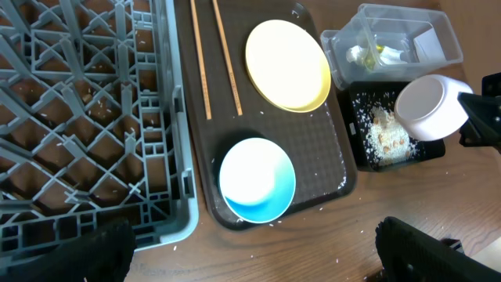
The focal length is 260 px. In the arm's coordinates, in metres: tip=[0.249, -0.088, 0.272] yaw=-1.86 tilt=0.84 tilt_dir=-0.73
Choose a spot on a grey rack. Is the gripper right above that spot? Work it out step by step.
Grey rack: pixel (95, 172)
Where the gripper would land: (161, 219)
Gap right in the picture: about -0.084 m
Gap up in the picture: about 0.054 m
Picture right, in the arm's axes = (cos(yaw), sin(yaw)) = (cos(-1.86), sin(-1.86)) = (-0.285, -0.958)
Picture up, in the arm's axes = (-sin(yaw), cos(yaw)) = (0.958, -0.285)
Move = gap right * picture right + gap up * picture up = -0.084 * (-0.285, -0.958) + 0.054 * (0.958, -0.285) = (0.076, 0.065) m
New position = tip + move = (0.249, -0.088) + (0.076, 0.065) = (0.325, -0.023) m
Distance to move = sqrt(0.076^2 + 0.065^2) = 0.100 m
Lined up (within 0.02 m)? 0.100 >= 0.02, so no
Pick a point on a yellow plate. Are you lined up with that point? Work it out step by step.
Yellow plate: pixel (287, 65)
Where the gripper would land: (161, 219)
Gap right in the picture: about 0.202 m
Gap up in the picture: about 0.283 m
Picture right, in the arm's axes = (cos(yaw), sin(yaw)) = (cos(-1.86), sin(-1.86)) = (-0.285, -0.958)
Picture up, in the arm's axes = (-sin(yaw), cos(yaw)) = (0.958, -0.285)
Move = gap right * picture right + gap up * picture up = 0.202 * (-0.285, -0.958) + 0.283 * (0.958, -0.285) = (0.214, -0.274) m
New position = tip + move = (0.249, -0.088) + (0.214, -0.274) = (0.463, -0.362) m
Distance to move = sqrt(0.214^2 + (-0.274)^2) = 0.348 m
Lined up (within 0.02 m)? 0.348 >= 0.02, so no
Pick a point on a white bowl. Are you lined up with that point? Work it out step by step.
White bowl: pixel (430, 113)
Where the gripper would land: (161, 219)
Gap right in the picture: about 0.381 m
Gap up in the picture: about 0.165 m
Picture right, in the arm's axes = (cos(yaw), sin(yaw)) = (cos(-1.86), sin(-1.86)) = (-0.285, -0.958)
Picture up, in the arm's axes = (-sin(yaw), cos(yaw)) = (0.958, -0.285)
Move = gap right * picture right + gap up * picture up = 0.381 * (-0.285, -0.958) + 0.165 * (0.958, -0.285) = (0.049, -0.412) m
New position = tip + move = (0.249, -0.088) + (0.049, -0.412) = (0.298, -0.500) m
Distance to move = sqrt(0.049^2 + (-0.412)^2) = 0.415 m
Lined up (within 0.02 m)? 0.415 >= 0.02, so no
